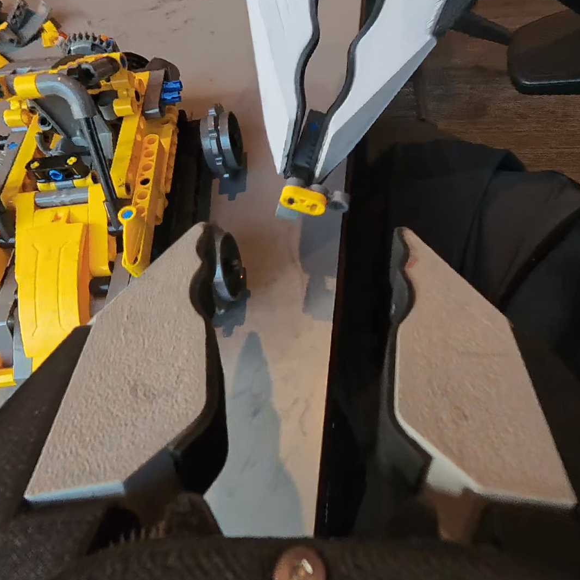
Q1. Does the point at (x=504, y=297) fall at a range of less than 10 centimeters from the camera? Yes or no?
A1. No.

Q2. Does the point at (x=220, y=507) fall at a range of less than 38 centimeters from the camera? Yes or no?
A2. Yes.

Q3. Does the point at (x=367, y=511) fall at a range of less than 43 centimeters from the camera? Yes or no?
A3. Yes.

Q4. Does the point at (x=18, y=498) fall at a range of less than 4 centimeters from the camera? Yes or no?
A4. No.

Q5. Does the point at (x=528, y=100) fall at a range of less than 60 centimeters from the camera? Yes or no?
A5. No.

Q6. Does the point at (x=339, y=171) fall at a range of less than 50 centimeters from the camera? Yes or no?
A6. Yes.

